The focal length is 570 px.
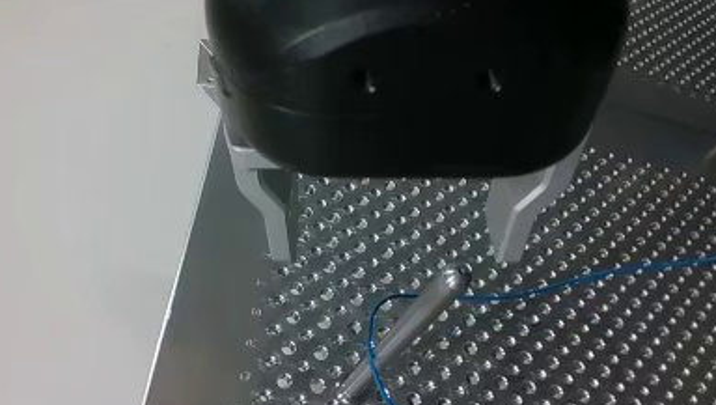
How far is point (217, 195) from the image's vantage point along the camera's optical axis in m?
0.385

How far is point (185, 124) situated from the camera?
0.429 m

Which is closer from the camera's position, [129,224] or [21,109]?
[129,224]

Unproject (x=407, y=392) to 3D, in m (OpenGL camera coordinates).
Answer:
(0.030, -0.117, -0.345)

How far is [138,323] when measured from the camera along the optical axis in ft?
1.080

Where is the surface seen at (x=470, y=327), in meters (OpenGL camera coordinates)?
(0.077, -0.085, -0.383)

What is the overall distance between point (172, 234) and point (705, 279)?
424 mm

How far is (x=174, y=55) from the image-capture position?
0.471m

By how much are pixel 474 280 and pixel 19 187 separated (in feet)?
1.016

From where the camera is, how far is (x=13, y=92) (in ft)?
1.333

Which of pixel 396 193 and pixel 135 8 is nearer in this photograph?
pixel 396 193

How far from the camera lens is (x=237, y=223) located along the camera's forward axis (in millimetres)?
377

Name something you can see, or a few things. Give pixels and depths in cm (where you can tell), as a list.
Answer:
- upright post [413, 316]: 24.1 cm
- cable [371, 359]

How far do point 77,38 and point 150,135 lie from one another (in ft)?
0.377

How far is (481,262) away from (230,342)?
19.1 cm

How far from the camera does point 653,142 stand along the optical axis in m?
0.554

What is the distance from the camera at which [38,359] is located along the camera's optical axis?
30.5 cm
